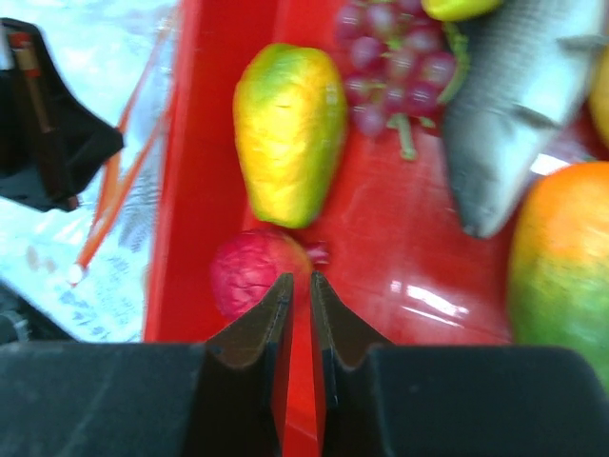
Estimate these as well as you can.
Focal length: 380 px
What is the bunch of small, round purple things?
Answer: It is a bunch of grapes.
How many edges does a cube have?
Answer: Twelve edges
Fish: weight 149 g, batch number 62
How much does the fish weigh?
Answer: The fish weighs 149 g.
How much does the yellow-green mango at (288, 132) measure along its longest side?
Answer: 0.105m.
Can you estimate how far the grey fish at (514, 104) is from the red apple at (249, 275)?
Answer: 0.160m.
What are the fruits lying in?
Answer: They are lying in a red bin or tray.
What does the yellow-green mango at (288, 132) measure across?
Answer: 0.066m.
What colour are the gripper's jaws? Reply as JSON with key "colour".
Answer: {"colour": "black"}
